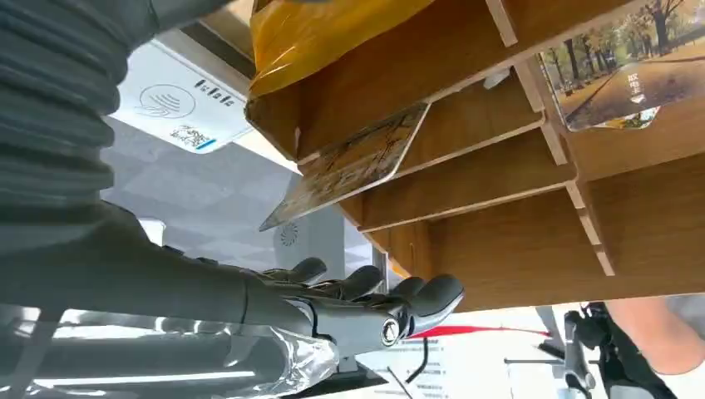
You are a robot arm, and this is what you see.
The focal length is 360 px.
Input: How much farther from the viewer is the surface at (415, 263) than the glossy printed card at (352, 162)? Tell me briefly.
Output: By about 9.6 cm.
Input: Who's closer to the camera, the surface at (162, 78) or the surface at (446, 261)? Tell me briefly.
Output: The surface at (162, 78) is closer to the camera.
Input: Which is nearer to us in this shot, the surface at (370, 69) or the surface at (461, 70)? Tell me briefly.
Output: The surface at (461, 70), I think.
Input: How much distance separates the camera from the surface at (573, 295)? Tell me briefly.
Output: It's roughly 17.3 cm from the lens.
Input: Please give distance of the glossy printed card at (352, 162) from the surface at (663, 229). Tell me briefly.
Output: Estimated: 14.7 cm.
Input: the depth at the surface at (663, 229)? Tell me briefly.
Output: Around 15.9 cm.
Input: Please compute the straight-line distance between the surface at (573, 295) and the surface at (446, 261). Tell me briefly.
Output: Around 7.1 cm, point to point.
